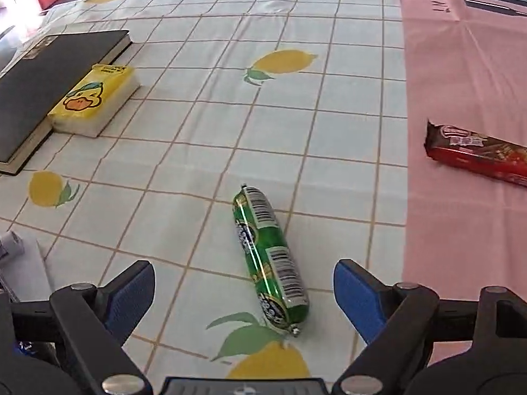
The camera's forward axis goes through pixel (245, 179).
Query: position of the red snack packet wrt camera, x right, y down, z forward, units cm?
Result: 13.4, -1.8, 23.7
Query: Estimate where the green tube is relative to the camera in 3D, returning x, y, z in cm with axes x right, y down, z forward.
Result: 1.4, 4.8, 19.1
